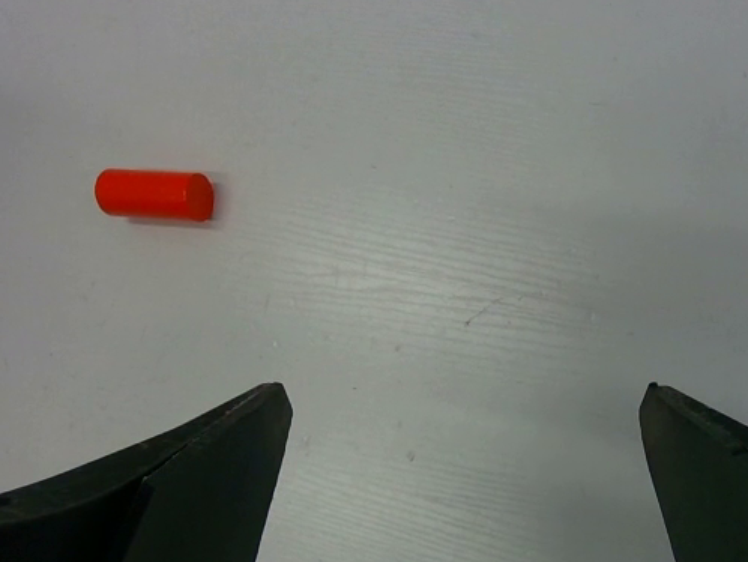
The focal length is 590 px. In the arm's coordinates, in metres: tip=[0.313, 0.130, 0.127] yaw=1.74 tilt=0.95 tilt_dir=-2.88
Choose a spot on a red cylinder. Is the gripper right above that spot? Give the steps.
Red cylinder: at (126, 193)
Where the gripper would land: (501, 385)
Offset right in the picture ≈ -0.178 m
Offset up in the picture ≈ 0.093 m
Picture right, in the arm's axes = (cos(yaw), sin(yaw)) = (cos(1.74), sin(1.74)) = (-0.168, 0.986)
Picture up, in the arm's axes = (-sin(yaw), cos(yaw)) = (-0.986, -0.168)
Move = offset right × picture right + offset up × picture up = -0.178 × (-0.168, 0.986) + 0.093 × (-0.986, -0.168) = (-0.062, -0.191) m
Goal = tip + move = (0.313, 0.130) + (-0.062, -0.191) = (0.251, -0.061) m
Distance to move = √((-0.062)² + (-0.191)²) = 0.201 m
Lined up (within 0.02 m)? 0.201 ≥ 0.02, so no
